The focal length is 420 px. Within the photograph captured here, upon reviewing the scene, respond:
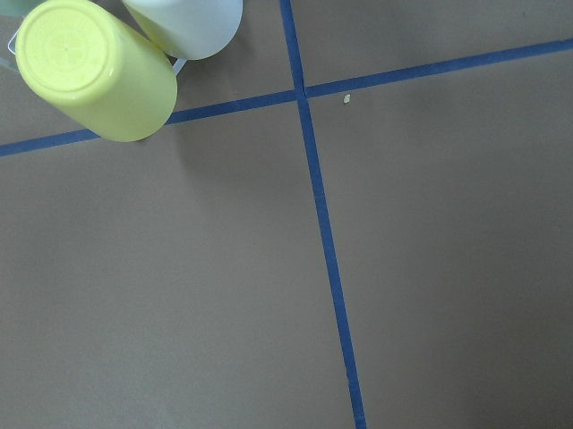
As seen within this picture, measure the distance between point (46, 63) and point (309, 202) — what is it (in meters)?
0.226

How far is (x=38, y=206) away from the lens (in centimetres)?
37.5

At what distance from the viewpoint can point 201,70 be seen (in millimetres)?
368

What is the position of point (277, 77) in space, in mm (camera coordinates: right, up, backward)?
(-9, 124, -368)

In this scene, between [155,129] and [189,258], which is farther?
[189,258]

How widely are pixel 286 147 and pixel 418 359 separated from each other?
0.745 feet

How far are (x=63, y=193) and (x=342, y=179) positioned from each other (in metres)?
0.251

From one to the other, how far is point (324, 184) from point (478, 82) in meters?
0.162

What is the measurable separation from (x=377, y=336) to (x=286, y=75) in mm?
248

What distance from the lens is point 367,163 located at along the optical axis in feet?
1.217

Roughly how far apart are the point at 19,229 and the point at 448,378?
16.25 inches

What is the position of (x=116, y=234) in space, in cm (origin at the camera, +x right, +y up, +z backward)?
(-15.3, -1.6, -37.6)

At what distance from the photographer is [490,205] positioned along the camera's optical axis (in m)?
0.371

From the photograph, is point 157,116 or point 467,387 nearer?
point 157,116

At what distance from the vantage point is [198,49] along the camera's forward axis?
0.915ft

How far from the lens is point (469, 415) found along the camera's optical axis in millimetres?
381

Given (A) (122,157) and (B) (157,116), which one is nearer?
(B) (157,116)

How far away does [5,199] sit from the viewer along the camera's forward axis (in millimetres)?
375

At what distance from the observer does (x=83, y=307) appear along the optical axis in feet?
1.245

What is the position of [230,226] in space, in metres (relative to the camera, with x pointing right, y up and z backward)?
(-0.051, -0.009, -0.375)

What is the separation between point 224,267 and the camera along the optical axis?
37.7 centimetres
